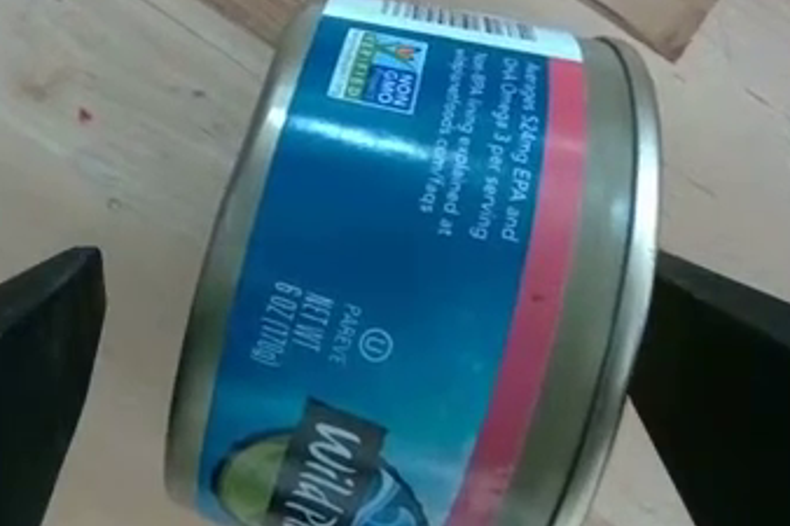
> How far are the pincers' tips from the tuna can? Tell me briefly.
That's about 3.1 centimetres.
